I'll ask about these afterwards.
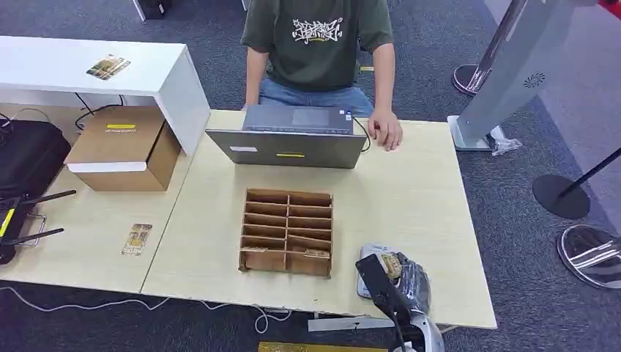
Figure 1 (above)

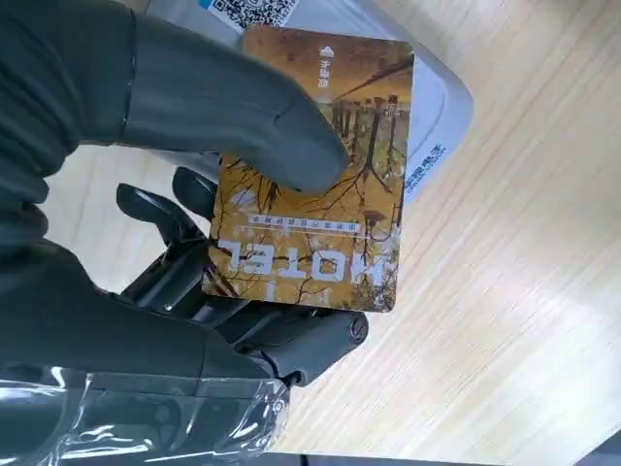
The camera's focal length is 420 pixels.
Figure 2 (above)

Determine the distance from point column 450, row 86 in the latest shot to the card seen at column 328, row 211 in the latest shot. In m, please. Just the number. 0.085
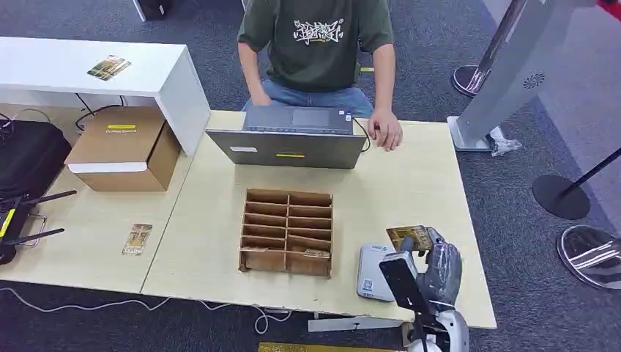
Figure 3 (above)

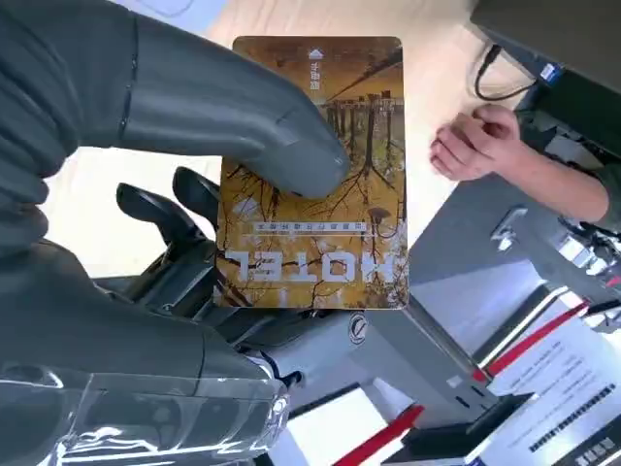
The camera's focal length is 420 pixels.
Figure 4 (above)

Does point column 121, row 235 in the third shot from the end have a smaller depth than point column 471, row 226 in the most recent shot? Yes
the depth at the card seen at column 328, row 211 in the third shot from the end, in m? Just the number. 0.116
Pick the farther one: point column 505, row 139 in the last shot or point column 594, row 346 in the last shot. point column 594, row 346 in the last shot
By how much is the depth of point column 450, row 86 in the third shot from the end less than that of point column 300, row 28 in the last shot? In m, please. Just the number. 0.139
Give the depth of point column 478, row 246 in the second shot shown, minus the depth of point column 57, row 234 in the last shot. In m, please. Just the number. -0.039
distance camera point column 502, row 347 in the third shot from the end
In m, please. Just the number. 0.321
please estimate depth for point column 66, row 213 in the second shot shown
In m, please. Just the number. 0.181
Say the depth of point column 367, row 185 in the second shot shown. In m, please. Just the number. 0.116
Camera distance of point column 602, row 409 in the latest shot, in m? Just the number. 5.061
